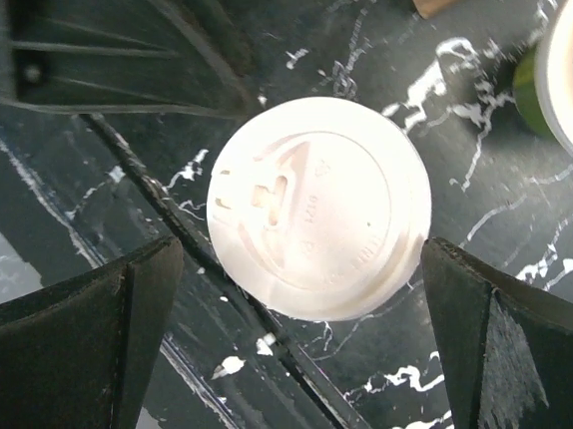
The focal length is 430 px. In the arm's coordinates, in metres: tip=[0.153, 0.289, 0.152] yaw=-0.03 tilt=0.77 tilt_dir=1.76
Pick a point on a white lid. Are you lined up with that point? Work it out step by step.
White lid: at (318, 204)
Where the gripper would land, going straight down: (300, 243)
Gap right in the picture ≈ 0.007 m
Gap up in the picture ≈ 0.014 m
Picture right, in the arm's axes = (cos(yaw), sin(yaw)) = (cos(-0.03), sin(-0.03)) = (1.000, -0.030)
Picture up, in the arm's axes = (-sin(yaw), cos(yaw)) = (0.030, 1.000)
Move = gap right * picture right + gap up * picture up = 0.007 * (1.000, -0.030) + 0.014 * (0.030, 1.000) = (0.007, 0.014) m
New position = tip + move = (0.153, 0.289) + (0.007, 0.014) = (0.160, 0.303) m
Length of the move = sqrt(0.007^2 + 0.014^2) = 0.016 m
Lined up (within 0.02 m)? 0.016 < 0.02, so yes
